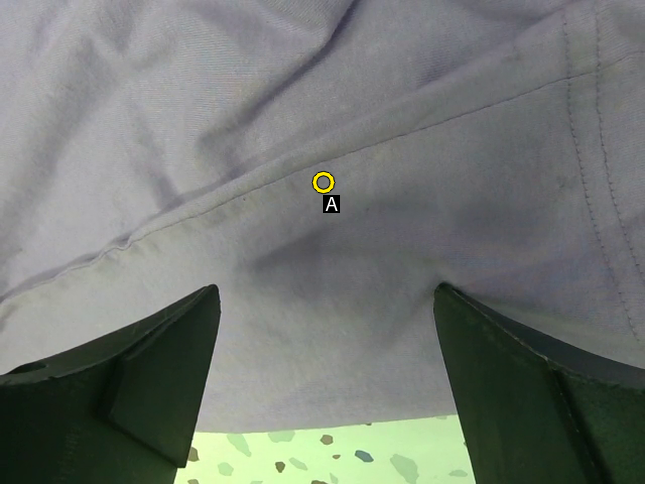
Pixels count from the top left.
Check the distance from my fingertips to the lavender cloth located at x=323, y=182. 4.2 centimeters, roughly.
